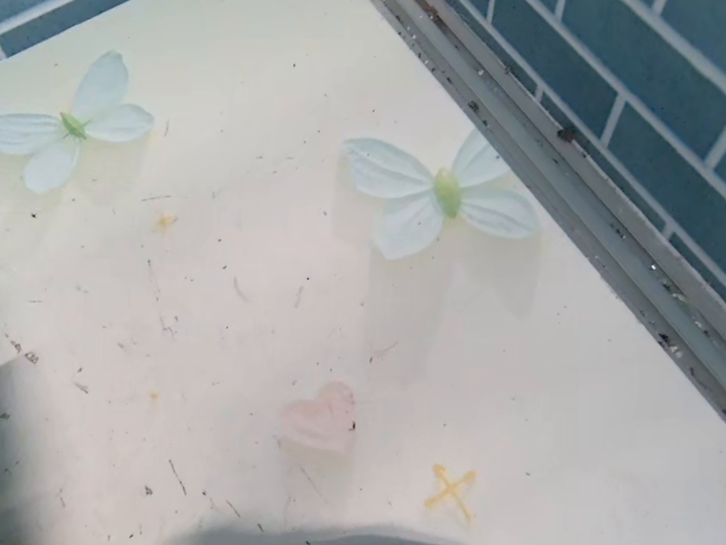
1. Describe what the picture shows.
A pale, speckled surface is decorated with petalled shapes, a pink heart and yellow marks, beside a dirty metal strip and blue tiles with light lines.
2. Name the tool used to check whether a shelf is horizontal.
A spirit level
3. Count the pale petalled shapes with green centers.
There are two pale petalled shapes with green centers.
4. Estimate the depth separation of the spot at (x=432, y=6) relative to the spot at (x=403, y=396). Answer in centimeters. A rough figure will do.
16 cm
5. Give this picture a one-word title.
Petals
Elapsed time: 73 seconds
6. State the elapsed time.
73 seconds
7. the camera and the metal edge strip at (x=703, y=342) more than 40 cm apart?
no
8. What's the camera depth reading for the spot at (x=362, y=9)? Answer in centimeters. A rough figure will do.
42 cm
